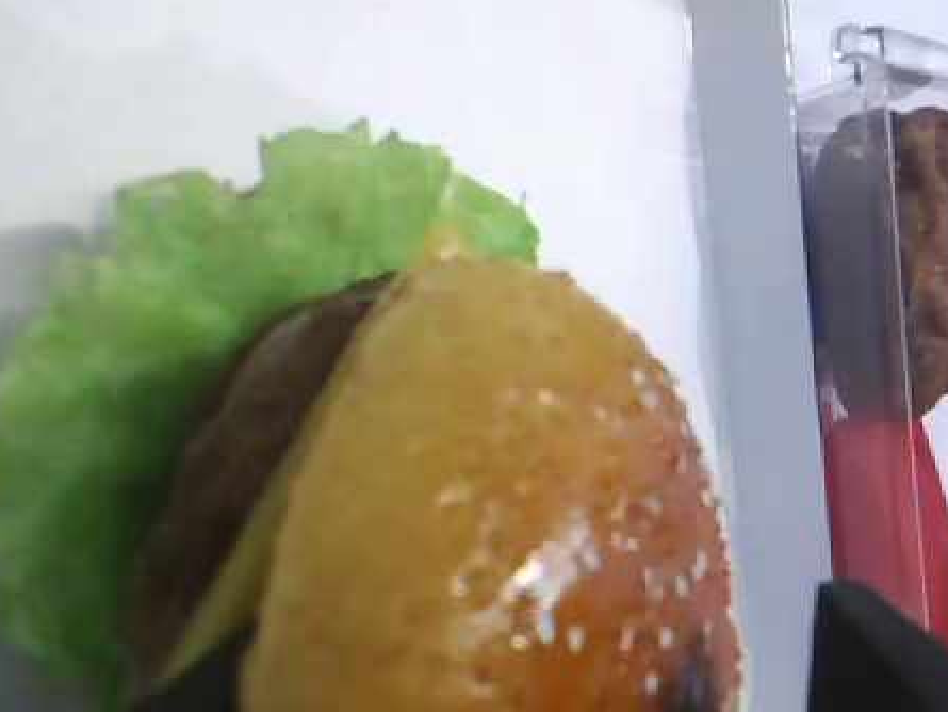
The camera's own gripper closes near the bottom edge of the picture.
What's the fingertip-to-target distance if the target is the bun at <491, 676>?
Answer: 0.033 m.
